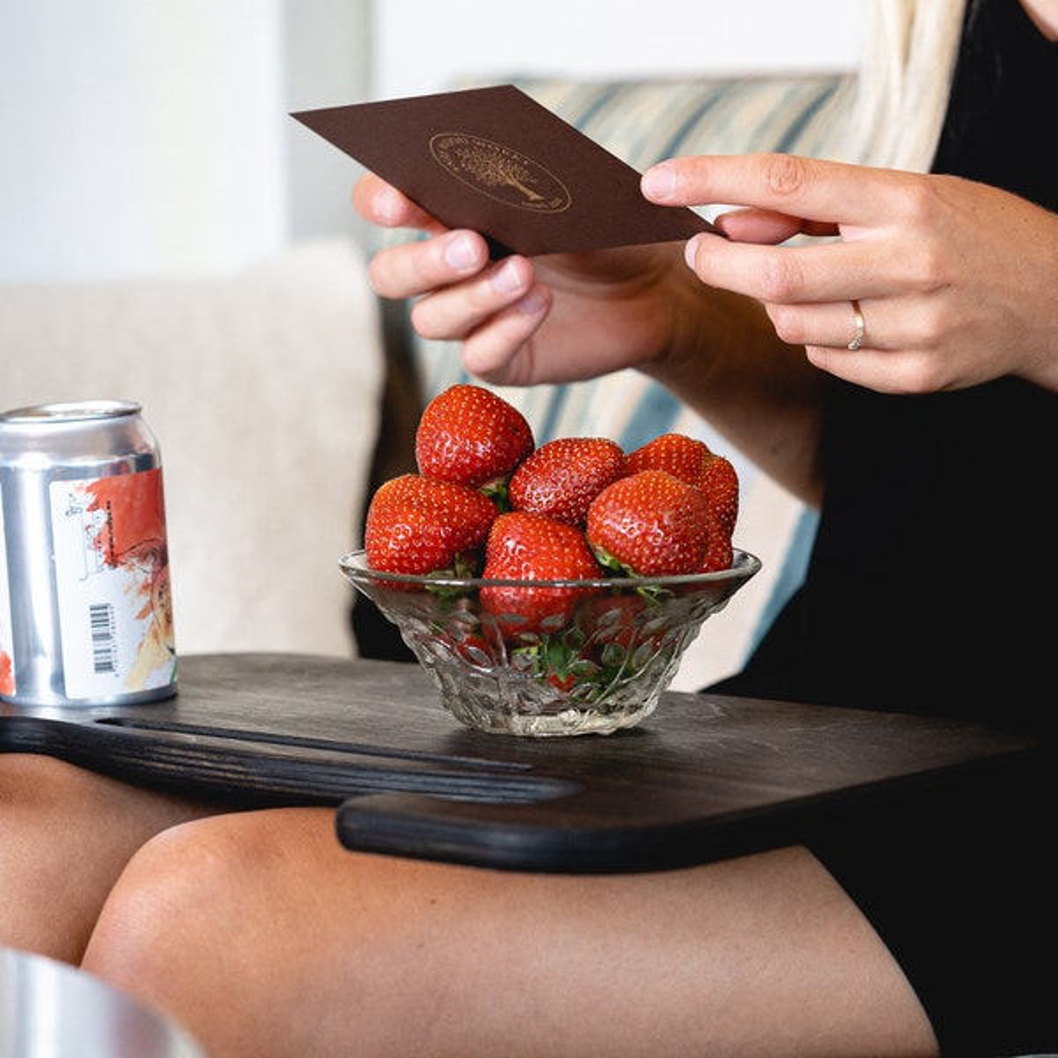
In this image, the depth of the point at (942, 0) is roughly 45.8 in.
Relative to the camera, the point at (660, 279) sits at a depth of 47.7 in.
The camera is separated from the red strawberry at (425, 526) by 35.1 in.
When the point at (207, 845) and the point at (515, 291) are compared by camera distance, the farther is the point at (515, 291).
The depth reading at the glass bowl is 34.7 in.
